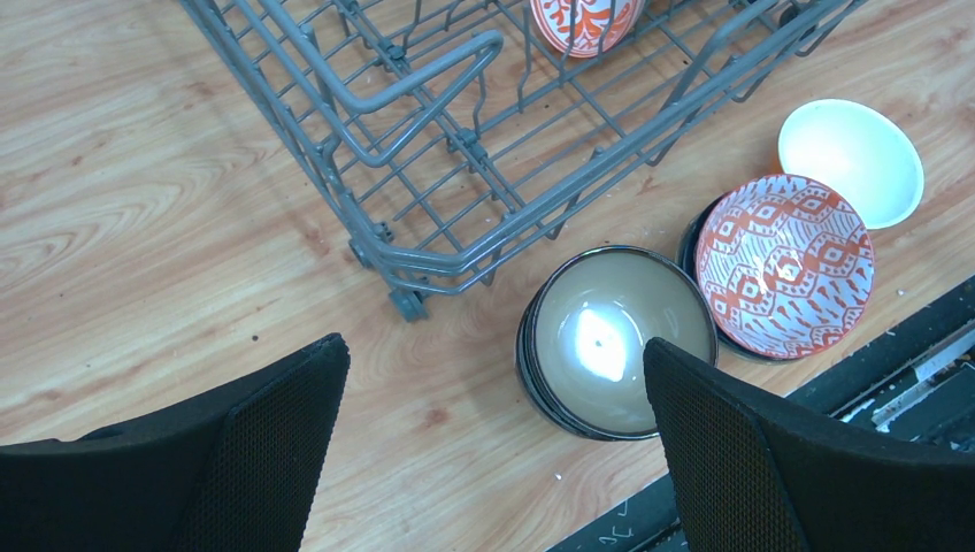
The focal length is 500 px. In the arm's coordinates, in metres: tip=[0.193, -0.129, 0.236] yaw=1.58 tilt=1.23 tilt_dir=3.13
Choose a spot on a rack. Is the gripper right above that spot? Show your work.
Rack: pixel (438, 184)
Spot straight below the gripper: (478, 416)
Offset right in the image ~ -0.038 m
Offset up in the image ~ 0.177 m
Image right, in the arm's axes = (cos(yaw), sin(yaw)) = (cos(1.58), sin(1.58)) = (-0.009, 1.000)
Image up, in the arm's axes = (-sin(yaw), cos(yaw)) = (-1.000, -0.009)
Move = offset right * image right + offset up * image up = -0.038 * (-0.009, 1.000) + 0.177 * (-1.000, -0.009) = (-0.177, -0.040) m
Goal = tip + move = (0.193, -0.129) + (-0.177, -0.040) = (0.016, -0.169) m
Length of the move = sqrt((-0.177)**2 + (-0.040)**2) = 0.181 m
Lined up (within 0.02 m)? 0.181 >= 0.02, so no
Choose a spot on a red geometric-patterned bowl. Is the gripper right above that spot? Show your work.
Red geometric-patterned bowl: pixel (783, 244)
Spot straight below the gripper: (478, 416)
Offset right in the image ~ 0.215 m
Offset up in the image ~ 0.120 m
Image right, in the arm's axes = (cos(yaw), sin(yaw)) = (cos(1.58), sin(1.58)) = (-0.009, 1.000)
Image up, in the arm's axes = (-sin(yaw), cos(yaw)) = (-1.000, -0.009)
Move = offset right * image right + offset up * image up = 0.215 * (-0.009, 1.000) + 0.120 * (-1.000, -0.009) = (-0.122, 0.214) m
Goal = tip + move = (0.193, -0.129) + (-0.122, 0.214) = (0.071, 0.085) m
Length of the move = sqrt((-0.122)**2 + 0.214**2) = 0.246 m
Lined up (within 0.02 m)? 0.246 >= 0.02, so no
